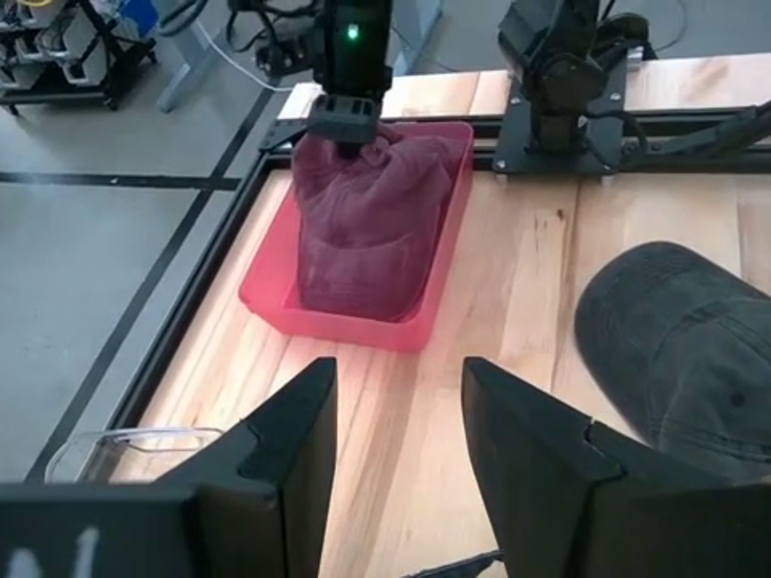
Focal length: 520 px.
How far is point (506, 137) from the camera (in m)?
0.579
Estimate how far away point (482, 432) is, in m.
0.092
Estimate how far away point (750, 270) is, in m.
0.443
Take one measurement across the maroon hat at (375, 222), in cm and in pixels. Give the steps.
True size ≈ 14.5 cm
Edges: (299, 207), (437, 235)
Size in the image = √((437 − 299)² + (235 − 207)²) = 141 px
